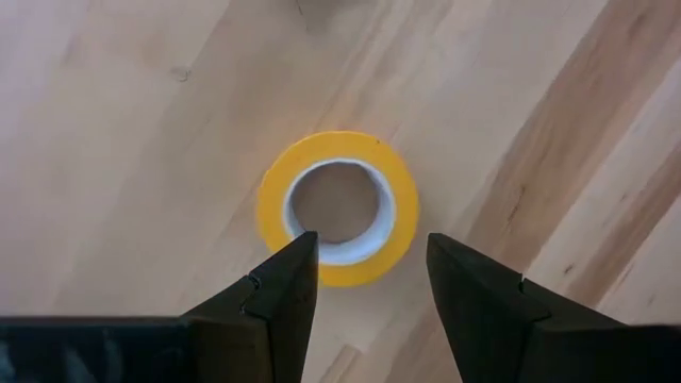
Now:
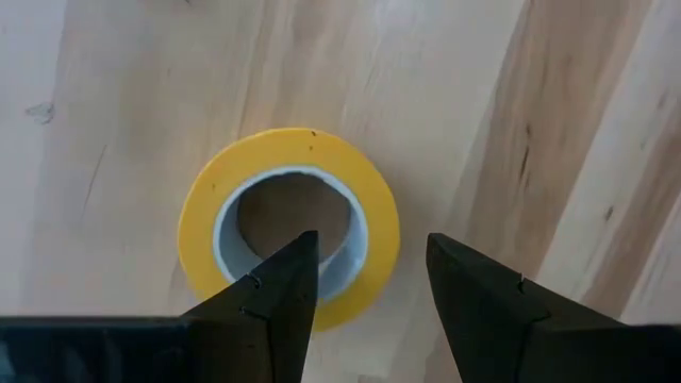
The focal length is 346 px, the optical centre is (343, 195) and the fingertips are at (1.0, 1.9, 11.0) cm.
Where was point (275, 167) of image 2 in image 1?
[342, 157]
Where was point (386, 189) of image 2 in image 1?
[415, 194]
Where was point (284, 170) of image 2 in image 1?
[348, 160]
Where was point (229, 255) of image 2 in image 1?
[291, 217]
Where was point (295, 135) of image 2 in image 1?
[362, 139]
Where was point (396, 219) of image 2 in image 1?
[416, 216]
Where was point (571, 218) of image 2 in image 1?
[541, 263]
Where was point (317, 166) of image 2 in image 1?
[372, 164]
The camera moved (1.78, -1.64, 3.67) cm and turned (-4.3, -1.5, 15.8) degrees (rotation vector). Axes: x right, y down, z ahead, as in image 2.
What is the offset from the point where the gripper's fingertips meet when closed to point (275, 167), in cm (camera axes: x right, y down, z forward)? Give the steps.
In image 1: (342, 157)
Lens distortion: small
Without the rotation = (342, 157) rotated by (4.3, 1.5, -15.8) degrees = (337, 131)
Parallax in x = 337 - 275 = 62 px
Pixels from centre = 337 - 343 = -6 px
Depth = (focal length * move right - pixels from centre * move ahead) / parallax = (346 * 1.78 - (-6) * 3.67) / 62 = (615.88 - (-22.02)) / 62 = 637.9 / 62 = 10.3 cm
Right of the camera = (x - centre x) * depth / focal length = (275 - 343) * 10.3 / 346 = -2.0 cm
Down from the camera = (y - centre y) * depth / focal length = (167 - 195) * 10.3 / 346 = -0.8 cm
Offset = (right, down, depth) - fingertips = (-2.0, -0.8, 10.3) - (1.0, 1.9, 11.0) = (-3.0, -2.7, -0.7) cm
Between the fingers? no
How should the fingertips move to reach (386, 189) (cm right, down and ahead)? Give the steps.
In image 1: (415, 194)
Lens distortion: small
Without the rotation = (415, 194) rotated by (4.3, 1.5, -15.8) degrees = (418, 147)
Parallax in y = 147 - 189 = -42 px
Pixels from centre = 147 - 195 = -48 px
Depth = (focal length * move down - pixels from centre * move ahead) / parallax = (346 * (-1.64) - (-48) * 3.67) / (-42) = (-567.44 - (-176.16)) / (-42) = -391.28 / (-42) = 9.3 cm
Right of the camera = (x - centre x) * depth / focal length = (386 - 343) * 9.3 / 346 = 1.2 cm
Down from the camera = (y - centre y) * depth / focal length = (189 - 195) * 9.3 / 346 = -0.2 cm
Offset = (right, down, depth) - fingertips = (1.2, -0.2, 9.3) - (1.0, 1.9, 11.0) = (0.2, -2.1, -1.7) cm
Between the fingers? no
